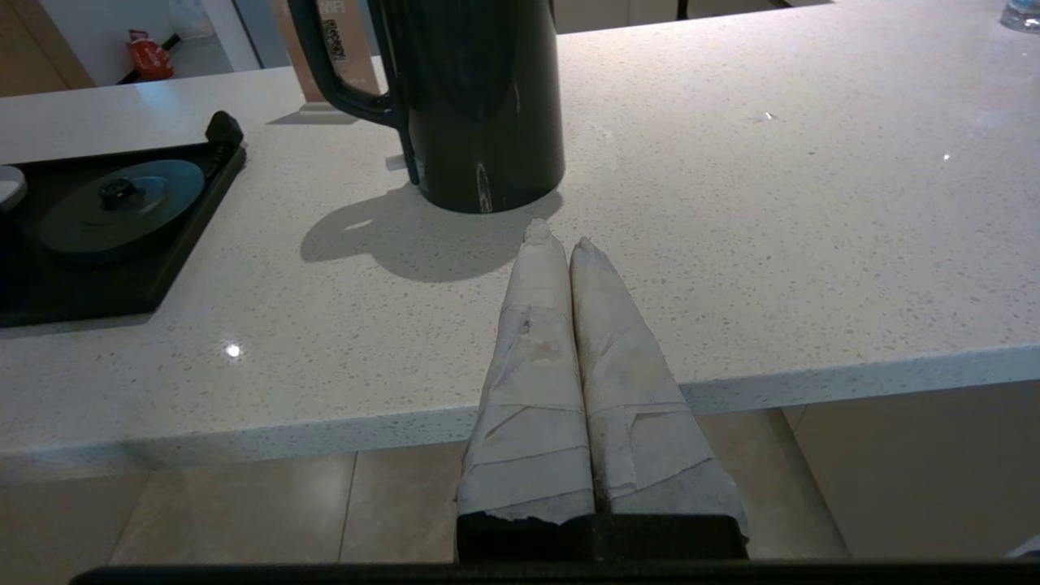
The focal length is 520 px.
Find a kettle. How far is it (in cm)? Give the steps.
Location: (479, 97)
Edge pixels: (335, 107), (561, 107)
Size in pixels = 561 - 335 = 226 px
Physical size ≈ 18.0 cm
Depth = focal length * physical size / size in pixels = 520 * 18.0 / 226 = 41.4 cm
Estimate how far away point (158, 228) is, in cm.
44.0
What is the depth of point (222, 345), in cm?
36.4
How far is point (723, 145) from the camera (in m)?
0.487
